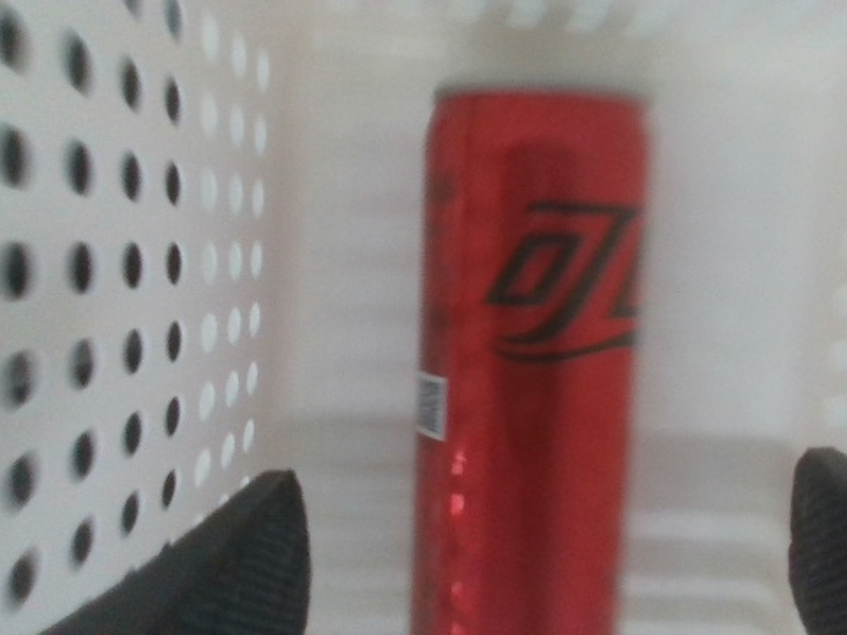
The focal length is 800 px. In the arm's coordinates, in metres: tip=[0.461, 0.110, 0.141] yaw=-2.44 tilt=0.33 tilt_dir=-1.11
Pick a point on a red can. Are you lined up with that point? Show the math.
Red can: at (530, 353)
Where the gripper would land: (526, 445)
Offset right in the picture ≈ 0.000 m
Offset up in the picture ≈ 0.021 m
Picture right, in the arm's axes = (cos(yaw), sin(yaw)) = (cos(-2.44), sin(-2.44)) = (-0.764, -0.645)
Picture up, in the arm's axes = (-sin(yaw), cos(yaw)) = (0.645, -0.764)
Move = offset right × picture right + offset up × picture up = 0.000 × (-0.764, -0.645) + 0.021 × (0.645, -0.764) = (0.014, -0.016) m
Goal = tip + move = (0.461, 0.110) + (0.014, -0.016) = (0.475, 0.094) m
Length of the move = √(0.014² + (-0.016)²) = 0.021 m
Lined up (within 0.02 m)? 0.021 ≥ 0.02, so no
